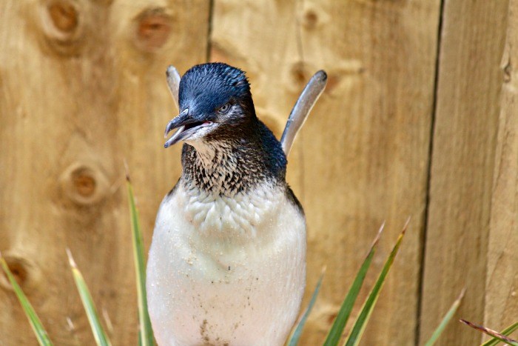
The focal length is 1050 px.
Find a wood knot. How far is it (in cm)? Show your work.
Location: (83, 184)
Endpoints: (61, 175), (106, 193)
Size in pixels = √((106 − 61)² + (193 − 175)²) = 48 px
True size ≈ 3.7 cm
Depth = focal length × true size ÷ size in pixels = 1050 × 3.7 ÷ 48 = 80.9 cm
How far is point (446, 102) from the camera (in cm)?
76.0
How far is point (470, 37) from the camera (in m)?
0.737
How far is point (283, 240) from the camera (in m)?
0.563
